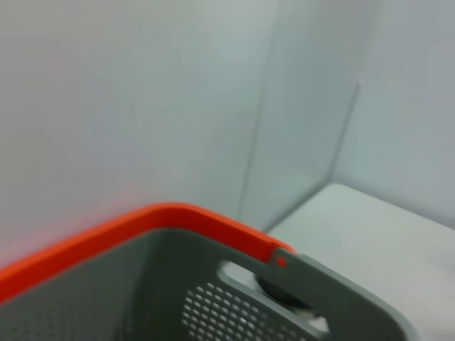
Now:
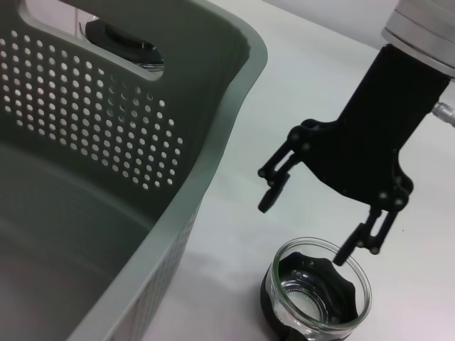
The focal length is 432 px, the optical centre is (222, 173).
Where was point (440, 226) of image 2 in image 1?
out of view
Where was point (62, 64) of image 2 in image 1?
[244, 311]
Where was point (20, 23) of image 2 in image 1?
[216, 279]
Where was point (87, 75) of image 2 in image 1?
[261, 322]
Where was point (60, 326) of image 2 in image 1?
out of view
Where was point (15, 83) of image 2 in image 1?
[203, 317]
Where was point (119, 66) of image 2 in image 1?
[289, 321]
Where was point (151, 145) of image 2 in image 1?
out of view
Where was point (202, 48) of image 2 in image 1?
[363, 326]
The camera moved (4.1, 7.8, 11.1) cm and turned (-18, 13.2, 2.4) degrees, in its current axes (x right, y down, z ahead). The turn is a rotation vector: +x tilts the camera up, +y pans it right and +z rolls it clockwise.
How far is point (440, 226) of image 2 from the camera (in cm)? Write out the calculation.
Match in image 1: out of view, so can't triangulate
Depth by eye: about 46.4 cm
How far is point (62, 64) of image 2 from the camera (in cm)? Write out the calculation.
Match in image 1: (244, 311)
Lens distortion: small
Corrected for the turn = (244, 311) rotated by (18, -13.2, -2.4) degrees = (147, 172)
Parallax in y = 172 - 64 = 108 px
Pixels from centre = 172 - 173 = -1 px
Depth = (focal length * move down - pixels from centre * move ahead) / parallax = (432 * 7.8 - (-1) * 11.1) / 108 = (3369.6 - (-11.1)) / 108 = 3380.7 / 108 = 31.3 cm
